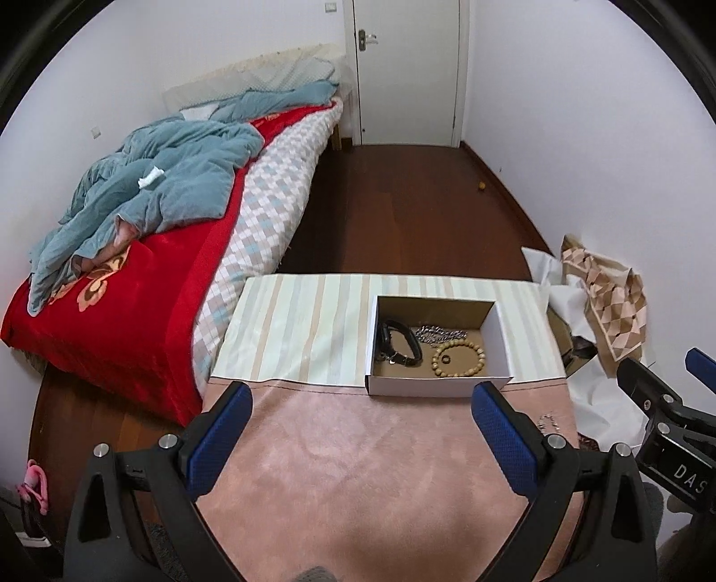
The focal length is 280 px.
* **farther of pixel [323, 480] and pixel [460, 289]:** pixel [460, 289]
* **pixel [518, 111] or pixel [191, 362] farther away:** pixel [518, 111]
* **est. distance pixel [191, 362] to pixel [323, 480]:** 26.5 centimeters
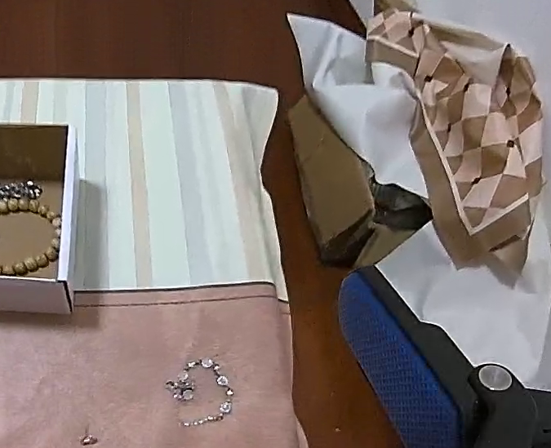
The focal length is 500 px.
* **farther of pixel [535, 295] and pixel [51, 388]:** pixel [535, 295]
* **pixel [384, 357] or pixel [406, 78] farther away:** pixel [406, 78]
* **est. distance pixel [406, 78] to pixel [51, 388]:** 74.3 centimeters
